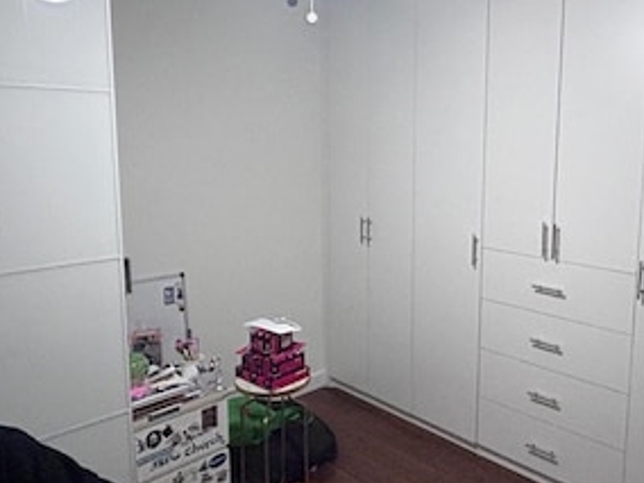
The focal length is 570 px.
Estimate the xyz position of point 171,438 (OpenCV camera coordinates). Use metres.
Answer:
(-0.57, 0.80, 2.52)

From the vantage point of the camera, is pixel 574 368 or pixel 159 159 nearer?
pixel 574 368

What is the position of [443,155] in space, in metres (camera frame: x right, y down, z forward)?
(0.64, -0.44, 2.83)

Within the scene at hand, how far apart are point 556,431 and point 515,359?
14.4 inches

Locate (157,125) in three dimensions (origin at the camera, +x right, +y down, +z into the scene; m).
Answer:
(-0.78, -0.59, 3.04)

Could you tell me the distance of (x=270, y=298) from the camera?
139 inches

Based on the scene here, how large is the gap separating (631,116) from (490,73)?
72 centimetres

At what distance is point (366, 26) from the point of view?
3.16 m

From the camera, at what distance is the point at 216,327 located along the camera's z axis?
3350mm

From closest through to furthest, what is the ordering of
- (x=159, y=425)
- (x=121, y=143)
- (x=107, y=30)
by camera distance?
1. (x=107, y=30)
2. (x=159, y=425)
3. (x=121, y=143)

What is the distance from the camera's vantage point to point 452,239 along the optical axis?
2.86 meters

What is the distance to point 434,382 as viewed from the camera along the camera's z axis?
3.07 meters

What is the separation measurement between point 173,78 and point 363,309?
5.41ft

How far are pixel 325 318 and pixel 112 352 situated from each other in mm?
1716

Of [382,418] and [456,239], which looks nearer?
[456,239]

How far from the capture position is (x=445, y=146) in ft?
9.21

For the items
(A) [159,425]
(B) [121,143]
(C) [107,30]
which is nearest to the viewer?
(C) [107,30]

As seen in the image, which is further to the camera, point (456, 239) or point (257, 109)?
point (257, 109)

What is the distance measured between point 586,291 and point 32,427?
2103 millimetres

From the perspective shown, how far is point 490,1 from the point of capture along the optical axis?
2495mm

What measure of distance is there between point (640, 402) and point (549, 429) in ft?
1.59

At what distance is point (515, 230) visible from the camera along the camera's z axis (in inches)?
99.9

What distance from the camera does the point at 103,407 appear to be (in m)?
2.28
